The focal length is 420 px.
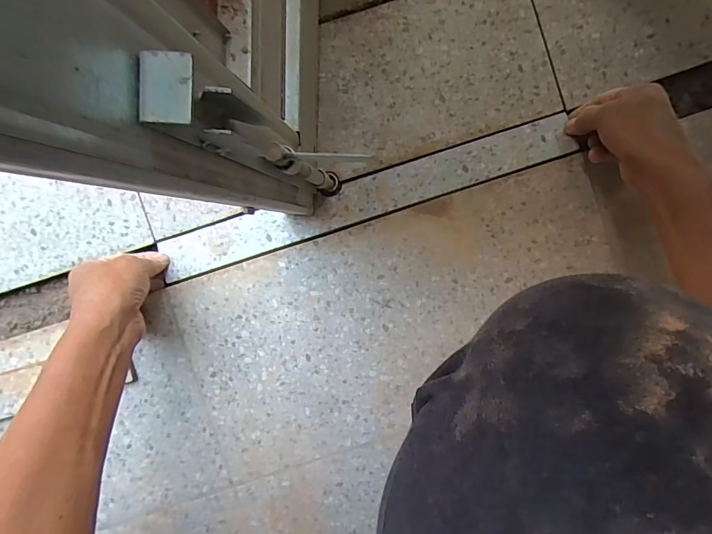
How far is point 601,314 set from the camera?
0.429ft

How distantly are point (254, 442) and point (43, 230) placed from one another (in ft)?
1.168

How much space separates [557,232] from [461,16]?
0.891 ft

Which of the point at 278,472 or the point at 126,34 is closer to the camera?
the point at 126,34

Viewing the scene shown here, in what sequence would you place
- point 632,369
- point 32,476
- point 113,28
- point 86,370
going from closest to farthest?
1. point 632,369
2. point 113,28
3. point 32,476
4. point 86,370

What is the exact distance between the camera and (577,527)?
107 millimetres

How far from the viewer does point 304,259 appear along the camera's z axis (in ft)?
1.614

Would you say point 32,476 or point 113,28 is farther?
point 32,476

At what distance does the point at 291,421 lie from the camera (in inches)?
19.70

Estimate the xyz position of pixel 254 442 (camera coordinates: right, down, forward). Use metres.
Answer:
(-0.116, 0.205, 0.506)

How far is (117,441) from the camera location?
0.519 m

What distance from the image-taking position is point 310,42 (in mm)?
449

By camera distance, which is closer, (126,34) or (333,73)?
(126,34)

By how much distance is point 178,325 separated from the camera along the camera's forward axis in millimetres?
510

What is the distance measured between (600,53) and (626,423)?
50.1 cm

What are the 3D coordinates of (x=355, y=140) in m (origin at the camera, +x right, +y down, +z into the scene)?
(0.002, -0.148, 0.491)

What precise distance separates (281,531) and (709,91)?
2.384 feet

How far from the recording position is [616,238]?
45.4 centimetres

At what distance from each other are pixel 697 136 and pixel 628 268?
16.6 centimetres

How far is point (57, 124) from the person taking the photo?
13.8cm

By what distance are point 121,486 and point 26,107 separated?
0.531 meters

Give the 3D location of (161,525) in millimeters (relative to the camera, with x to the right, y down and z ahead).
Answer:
(-226, 304, 522)

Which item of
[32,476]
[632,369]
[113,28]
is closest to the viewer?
[632,369]
